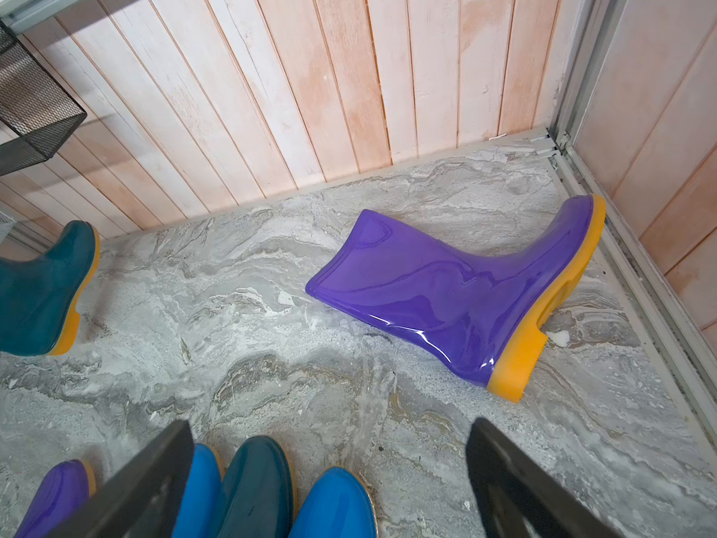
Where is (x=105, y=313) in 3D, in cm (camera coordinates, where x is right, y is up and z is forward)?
(-51.4, -8.4, 56.6)

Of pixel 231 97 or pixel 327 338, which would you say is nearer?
pixel 327 338

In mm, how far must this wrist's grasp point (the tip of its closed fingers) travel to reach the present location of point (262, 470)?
289

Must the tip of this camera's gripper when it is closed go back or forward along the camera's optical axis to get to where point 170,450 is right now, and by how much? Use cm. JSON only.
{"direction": "back", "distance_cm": 2.3}

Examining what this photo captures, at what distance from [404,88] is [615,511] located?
1.700 feet

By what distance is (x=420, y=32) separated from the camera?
16.57 inches

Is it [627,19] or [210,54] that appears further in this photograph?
[210,54]

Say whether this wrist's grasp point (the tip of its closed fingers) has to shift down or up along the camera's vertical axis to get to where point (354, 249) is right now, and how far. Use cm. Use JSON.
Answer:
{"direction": "up", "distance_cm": 7.7}

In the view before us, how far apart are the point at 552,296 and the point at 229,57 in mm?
511

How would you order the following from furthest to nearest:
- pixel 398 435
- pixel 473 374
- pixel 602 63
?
1. pixel 602 63
2. pixel 398 435
3. pixel 473 374

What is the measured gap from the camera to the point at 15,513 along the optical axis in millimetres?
400

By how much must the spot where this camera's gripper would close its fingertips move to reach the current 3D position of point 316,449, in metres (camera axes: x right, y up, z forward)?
(-0.044, -0.152, 0.263)

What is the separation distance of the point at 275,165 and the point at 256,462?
1.513ft

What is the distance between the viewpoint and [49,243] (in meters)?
0.712

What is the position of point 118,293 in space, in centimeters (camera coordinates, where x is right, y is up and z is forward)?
(-50.2, -4.8, 58.5)

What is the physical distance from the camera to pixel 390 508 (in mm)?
316

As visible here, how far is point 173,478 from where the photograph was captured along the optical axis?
0.072 metres

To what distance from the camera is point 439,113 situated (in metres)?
0.508

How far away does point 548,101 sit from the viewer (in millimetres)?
499

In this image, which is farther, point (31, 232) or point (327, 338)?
point (31, 232)

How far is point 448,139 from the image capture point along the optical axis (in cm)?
54.4

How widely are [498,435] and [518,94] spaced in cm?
54.1

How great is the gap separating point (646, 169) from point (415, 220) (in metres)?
0.276

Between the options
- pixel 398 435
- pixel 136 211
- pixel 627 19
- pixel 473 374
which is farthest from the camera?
pixel 136 211

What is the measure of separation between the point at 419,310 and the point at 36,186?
2.724 feet

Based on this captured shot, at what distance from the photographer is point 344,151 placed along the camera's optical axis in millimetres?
556

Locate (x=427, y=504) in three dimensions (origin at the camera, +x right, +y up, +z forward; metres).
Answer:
(0.067, -0.220, 0.312)
